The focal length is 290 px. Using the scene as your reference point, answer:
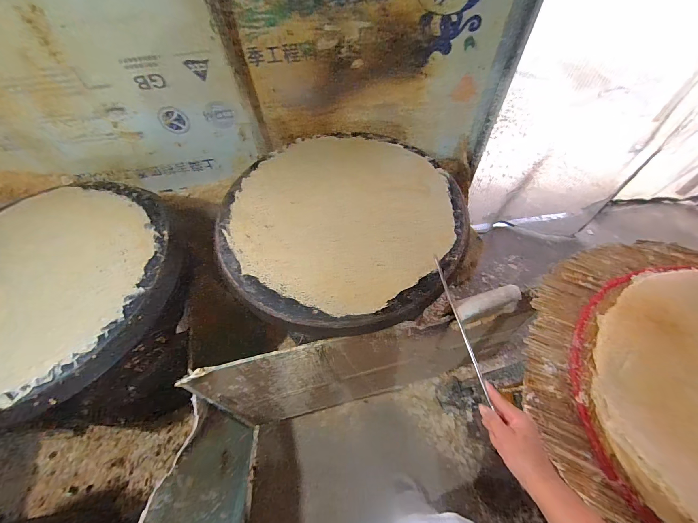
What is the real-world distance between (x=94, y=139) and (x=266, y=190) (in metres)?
0.62

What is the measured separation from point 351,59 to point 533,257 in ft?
4.16

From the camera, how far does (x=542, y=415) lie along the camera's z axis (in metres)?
0.55

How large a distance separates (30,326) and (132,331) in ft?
0.69

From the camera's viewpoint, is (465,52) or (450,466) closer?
(465,52)

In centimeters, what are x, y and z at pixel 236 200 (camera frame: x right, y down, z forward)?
(-30.0, -16.2, 78.3)

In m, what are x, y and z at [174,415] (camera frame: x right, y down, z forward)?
(-0.539, 0.477, 0.909)

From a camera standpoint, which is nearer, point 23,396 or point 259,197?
point 23,396

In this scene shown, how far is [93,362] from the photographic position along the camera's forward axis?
1.928 ft

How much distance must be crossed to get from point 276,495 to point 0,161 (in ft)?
4.76

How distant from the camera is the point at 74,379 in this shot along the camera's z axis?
0.57 metres

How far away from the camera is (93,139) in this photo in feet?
3.04

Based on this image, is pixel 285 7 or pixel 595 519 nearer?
pixel 595 519

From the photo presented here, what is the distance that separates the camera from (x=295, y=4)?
28.44 inches

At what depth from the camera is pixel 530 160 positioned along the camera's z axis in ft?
3.52

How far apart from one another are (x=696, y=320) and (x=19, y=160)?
1878 mm

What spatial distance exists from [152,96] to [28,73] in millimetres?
285

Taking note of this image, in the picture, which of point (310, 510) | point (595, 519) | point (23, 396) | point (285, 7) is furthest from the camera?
point (310, 510)

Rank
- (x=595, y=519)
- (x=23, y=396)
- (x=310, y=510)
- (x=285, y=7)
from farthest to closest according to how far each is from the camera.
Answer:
(x=310, y=510) > (x=285, y=7) > (x=23, y=396) > (x=595, y=519)

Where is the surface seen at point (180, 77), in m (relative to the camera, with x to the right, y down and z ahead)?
(-0.465, -0.509, 0.812)

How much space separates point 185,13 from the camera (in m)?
0.70

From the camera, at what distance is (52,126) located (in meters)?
0.88

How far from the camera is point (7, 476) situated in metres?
0.88
